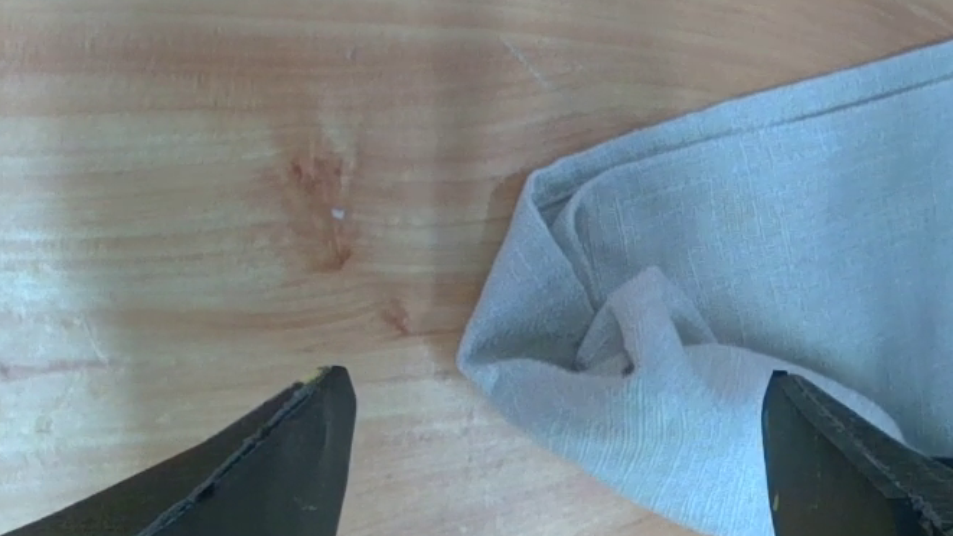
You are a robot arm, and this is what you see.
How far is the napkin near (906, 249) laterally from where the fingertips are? Right by 95 mm
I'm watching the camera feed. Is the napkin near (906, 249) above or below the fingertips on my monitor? Above
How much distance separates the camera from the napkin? Approx. 258 mm
